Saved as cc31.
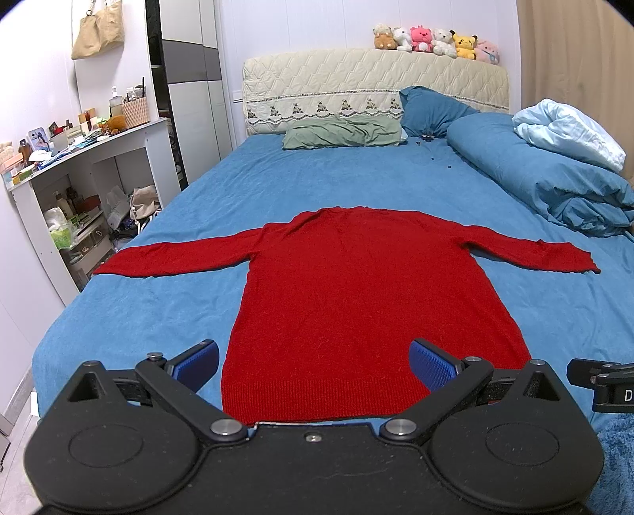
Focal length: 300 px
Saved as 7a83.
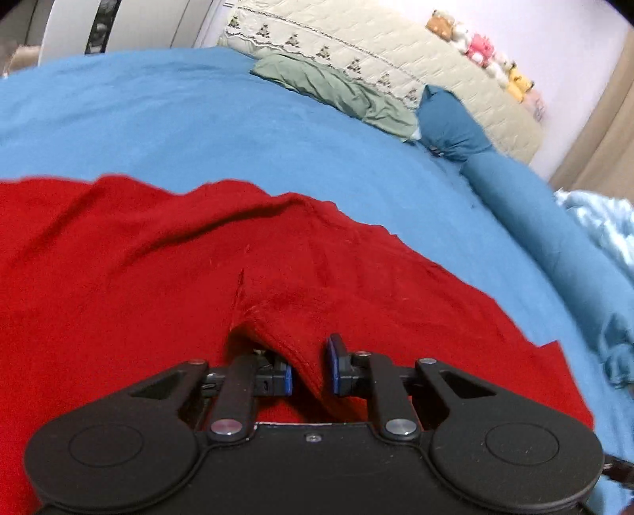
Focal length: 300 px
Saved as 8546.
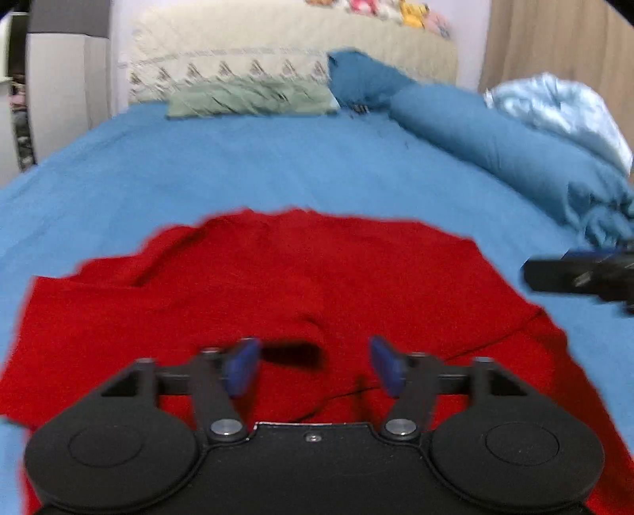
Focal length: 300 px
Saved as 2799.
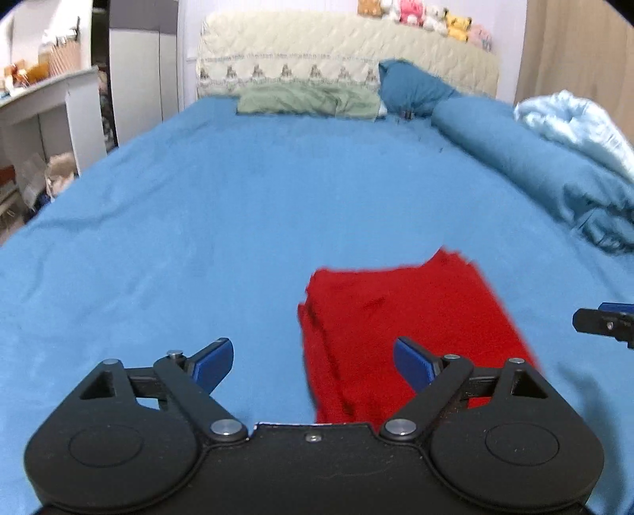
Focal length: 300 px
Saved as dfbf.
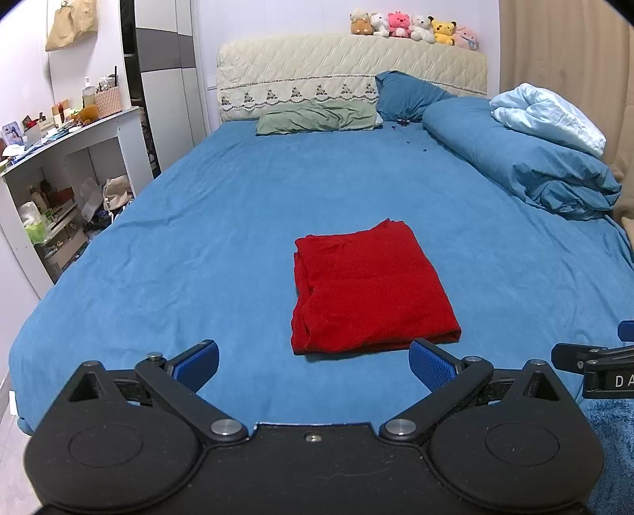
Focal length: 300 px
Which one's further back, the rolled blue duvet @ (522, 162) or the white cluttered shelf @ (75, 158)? The white cluttered shelf.
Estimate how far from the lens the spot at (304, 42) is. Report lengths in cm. 144 cm.
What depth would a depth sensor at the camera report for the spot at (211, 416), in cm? 7 cm.
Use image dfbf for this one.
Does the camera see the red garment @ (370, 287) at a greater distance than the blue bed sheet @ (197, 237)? No.
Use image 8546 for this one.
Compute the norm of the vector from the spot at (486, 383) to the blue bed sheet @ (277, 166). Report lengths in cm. 48 cm.
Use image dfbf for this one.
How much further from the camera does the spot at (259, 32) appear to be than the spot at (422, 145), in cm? 32 cm.
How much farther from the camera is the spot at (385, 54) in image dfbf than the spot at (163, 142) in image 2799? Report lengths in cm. 67 cm.
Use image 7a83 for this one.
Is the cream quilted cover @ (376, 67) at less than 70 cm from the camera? No.
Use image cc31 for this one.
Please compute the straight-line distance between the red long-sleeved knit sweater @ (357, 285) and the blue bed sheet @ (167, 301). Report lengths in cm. 36 cm.
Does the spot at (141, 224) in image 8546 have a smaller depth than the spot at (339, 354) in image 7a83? No.
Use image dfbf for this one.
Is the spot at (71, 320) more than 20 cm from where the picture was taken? Yes.
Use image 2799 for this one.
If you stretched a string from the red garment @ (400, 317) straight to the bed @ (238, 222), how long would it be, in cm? 28 cm.
